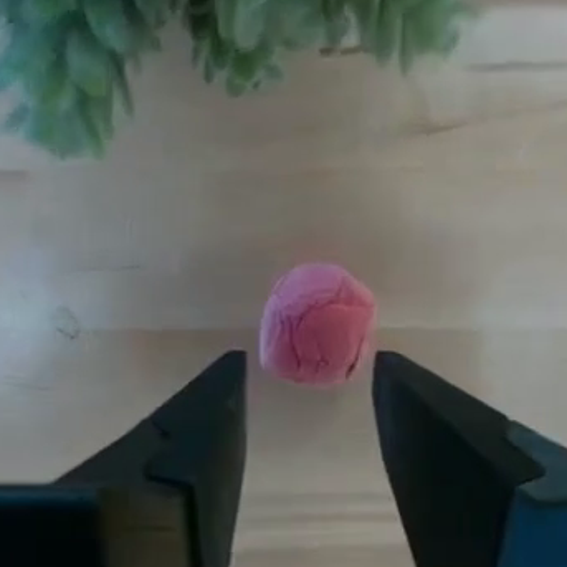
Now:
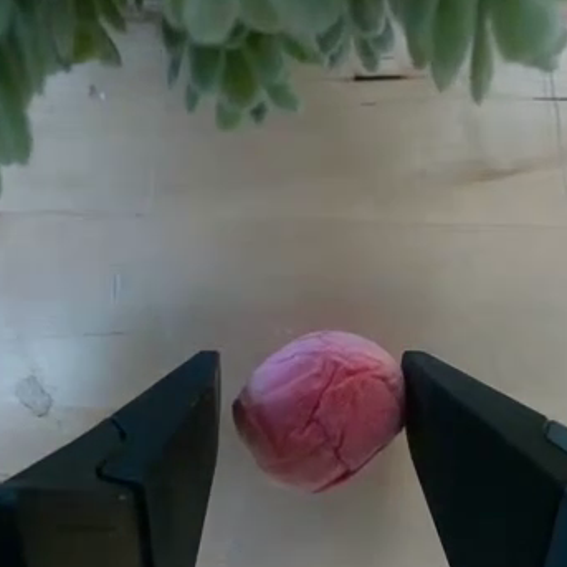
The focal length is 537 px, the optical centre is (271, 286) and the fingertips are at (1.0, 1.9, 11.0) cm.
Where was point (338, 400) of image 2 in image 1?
[328, 330]
